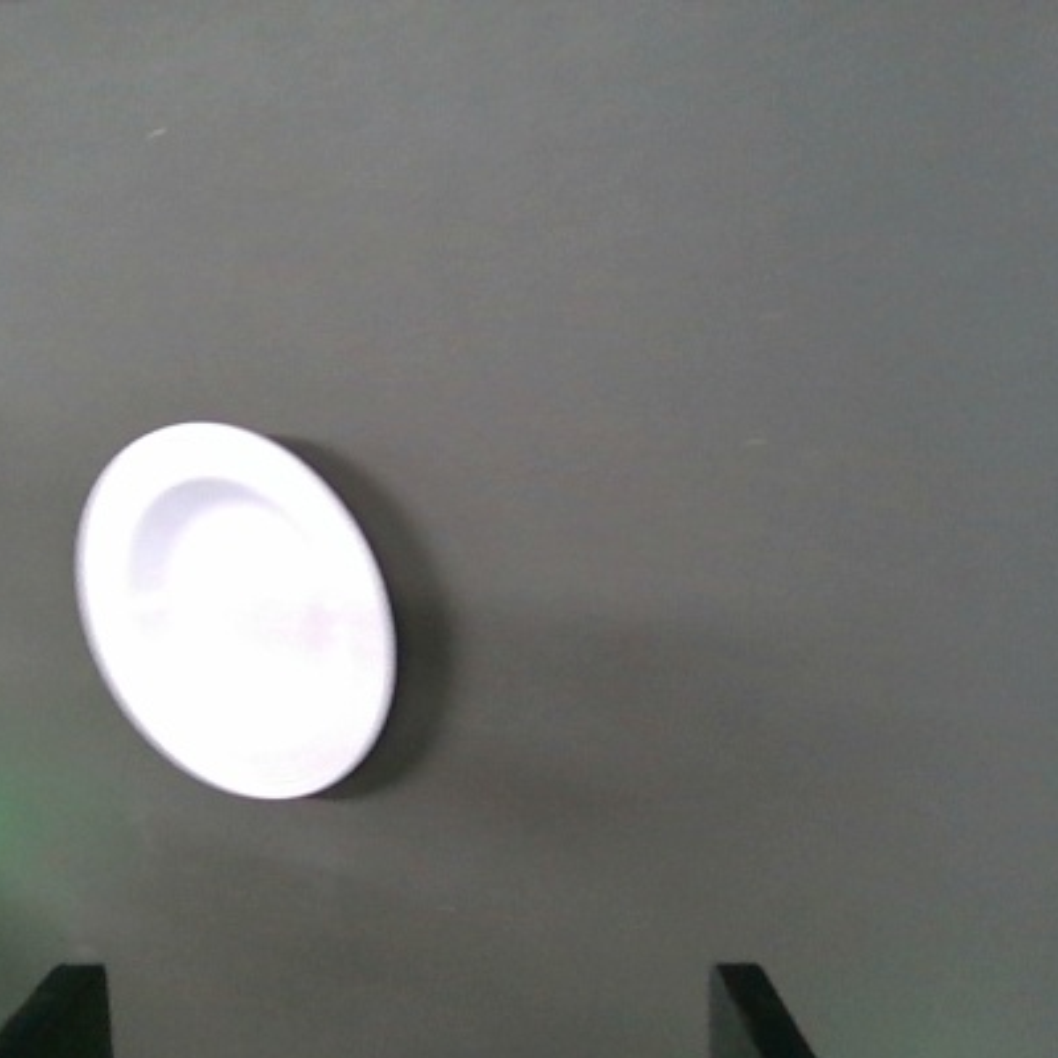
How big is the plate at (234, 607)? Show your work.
Actual size: about 21.9 cm
Opposite edges: (147, 434), (324, 787)
Size in pixels = sqrt((324 - 147)^2 + (787 - 434)^2) = 395 px
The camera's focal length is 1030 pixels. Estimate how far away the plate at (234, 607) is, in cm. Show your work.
Depth = focal length * actual size / size in pixels = 1030 * 21.9 / 395 = 57.1 cm
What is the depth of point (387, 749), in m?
0.59
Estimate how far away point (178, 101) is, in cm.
52.7
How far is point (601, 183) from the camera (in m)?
0.44
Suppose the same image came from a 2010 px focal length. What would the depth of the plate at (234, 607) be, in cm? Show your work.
Depth = focal length * actual size / size in pixels = 2010 * 21.9 / 395 = 111.4 cm
